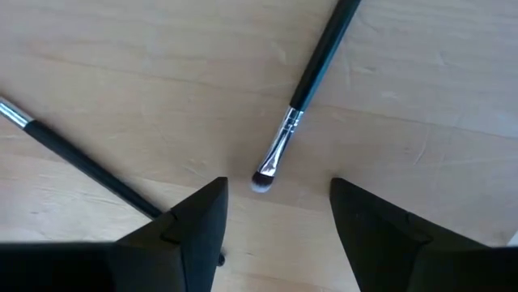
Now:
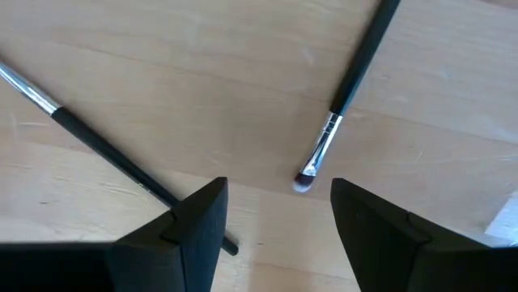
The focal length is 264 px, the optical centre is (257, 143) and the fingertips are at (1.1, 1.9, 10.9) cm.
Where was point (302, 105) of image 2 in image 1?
[275, 107]
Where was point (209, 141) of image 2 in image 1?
[181, 148]
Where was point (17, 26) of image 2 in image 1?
out of view
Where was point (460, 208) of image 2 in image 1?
[474, 218]
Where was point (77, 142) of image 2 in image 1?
[52, 153]
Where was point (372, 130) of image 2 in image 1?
[358, 131]
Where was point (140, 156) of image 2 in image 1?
[115, 166]
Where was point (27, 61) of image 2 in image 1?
out of view
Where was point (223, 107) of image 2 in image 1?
[194, 112]
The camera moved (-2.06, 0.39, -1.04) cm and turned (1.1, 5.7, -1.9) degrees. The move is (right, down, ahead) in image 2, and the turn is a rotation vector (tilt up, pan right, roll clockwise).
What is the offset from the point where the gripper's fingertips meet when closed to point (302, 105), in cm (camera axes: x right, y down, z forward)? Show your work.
In image 1: (275, 107)
Lens distortion: small
Corrected for the turn = (275, 107) rotated by (-1.1, -5.7, 1.9) degrees = (250, 112)
Parallax in x = 250 - 302 = -52 px
Pixels from centre = 250 - 257 = -7 px
Depth = (focal length * move right - pixels from centre * move ahead) / parallax = (264 * (-2.06) - (-7) * (-1.04)) / (-52) = (-543.84 - 7.28) / (-52) = -551.12 / (-52) = 10.6 cm
Right of the camera = (x - centre x) * depth / focal length = (302 - 257) * 10.6 / 264 = 1.8 cm
Down from the camera = (y - centre y) * depth / focal length = (105 - 143) * 10.6 / 264 = -1.5 cm
From the fingertips = (right, down, depth) - fingertips = (1.8, -1.5, 10.6) - (1.1, 1.9, 10.9) = (0.7, -3.4, -0.3) cm
Between the fingers? no
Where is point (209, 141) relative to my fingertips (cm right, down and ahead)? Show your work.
In image 1: (181, 148)
Lens distortion: small
Corrected for the turn = (181, 148) rotated by (-1.1, -5.7, 1.9) degrees = (151, 150)
Parallax in x = 151 - 209 = -58 px
Pixels from centre = 151 - 257 = -106 px
Depth = (focal length * move right - pixels from centre * move ahead) / parallax = (264 * (-2.06) - (-106) * (-1.04)) / (-58) = (-543.84 - 110.24) / (-58) = -654.08 / (-58) = 11.3 cm
Right of the camera = (x - centre x) * depth / focal length = (209 - 257) * 11.3 / 264 = -2.1 cm
Down from the camera = (y - centre y) * depth / focal length = (141 - 143) * 11.3 / 264 = -0.1 cm
From the fingertips = (right, down, depth) - fingertips = (-2.1, -0.1, 11.3) - (1.1, 1.9, 10.9) = (-3.2, -2.0, 0.4) cm
Between the fingers? maybe
